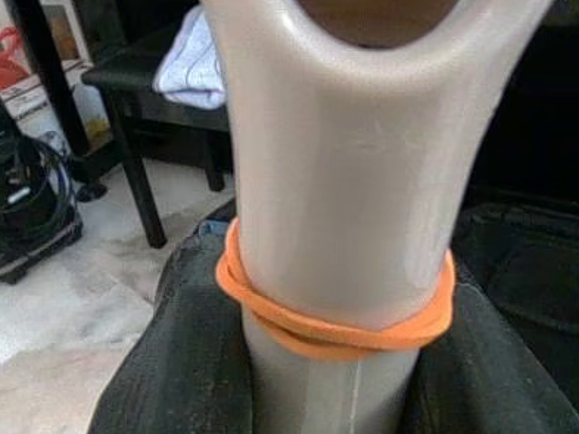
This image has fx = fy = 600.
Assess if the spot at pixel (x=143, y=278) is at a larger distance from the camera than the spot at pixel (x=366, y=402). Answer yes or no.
yes
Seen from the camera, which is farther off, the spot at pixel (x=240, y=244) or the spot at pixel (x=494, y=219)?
The spot at pixel (x=494, y=219) is further away.
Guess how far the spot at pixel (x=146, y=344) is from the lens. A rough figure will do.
Its depth is about 7 centimetres.
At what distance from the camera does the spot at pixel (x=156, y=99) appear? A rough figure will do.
108 centimetres or so.
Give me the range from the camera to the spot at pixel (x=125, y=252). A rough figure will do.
About 142 centimetres from the camera.
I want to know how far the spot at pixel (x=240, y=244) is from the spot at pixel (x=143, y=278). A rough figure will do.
Estimated: 132 centimetres.
